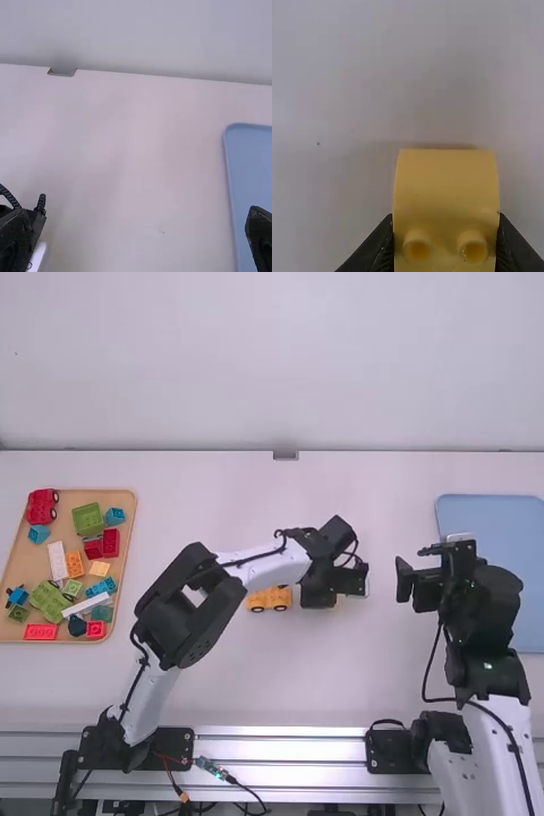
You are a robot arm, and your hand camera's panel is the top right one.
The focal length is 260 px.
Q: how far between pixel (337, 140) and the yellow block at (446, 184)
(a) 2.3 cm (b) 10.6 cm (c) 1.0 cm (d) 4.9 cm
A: (d) 4.9 cm
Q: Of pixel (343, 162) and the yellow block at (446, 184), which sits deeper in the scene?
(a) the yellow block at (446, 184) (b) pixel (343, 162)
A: (b) pixel (343, 162)
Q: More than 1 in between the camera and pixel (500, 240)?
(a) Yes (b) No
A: (a) Yes
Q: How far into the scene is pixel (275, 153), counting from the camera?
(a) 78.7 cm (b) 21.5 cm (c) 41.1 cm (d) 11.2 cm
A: (d) 11.2 cm
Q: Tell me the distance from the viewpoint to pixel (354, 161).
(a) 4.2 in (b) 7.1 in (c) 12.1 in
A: (a) 4.2 in
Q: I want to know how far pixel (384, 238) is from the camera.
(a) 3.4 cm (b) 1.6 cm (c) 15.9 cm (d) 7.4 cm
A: (d) 7.4 cm
